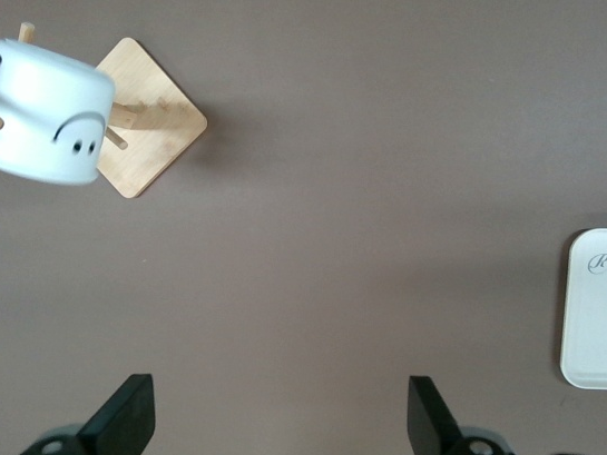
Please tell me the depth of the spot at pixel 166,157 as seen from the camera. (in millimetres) 595 millimeters.
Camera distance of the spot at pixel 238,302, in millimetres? Roughly 618 millimeters.
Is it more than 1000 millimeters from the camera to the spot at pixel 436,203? no
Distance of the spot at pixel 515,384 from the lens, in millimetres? 593 millimeters or so.
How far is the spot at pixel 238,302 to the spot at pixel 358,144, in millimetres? Estimated: 277 millimeters.
